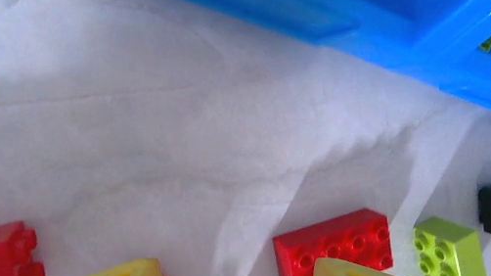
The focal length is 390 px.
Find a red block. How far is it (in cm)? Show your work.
Pixel: (355, 236)
Opposite edges: (279, 272), (389, 237)
Span in pixels = √((389 - 279)² + (272 - 237)²) = 115 px
Real span ≈ 6.5 cm
Distance = focal length · real span / span in pixels = 390 · 6.5 / 115 = 22.0 cm
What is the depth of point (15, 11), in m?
0.170
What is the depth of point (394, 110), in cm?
23.7
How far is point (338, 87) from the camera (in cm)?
22.4
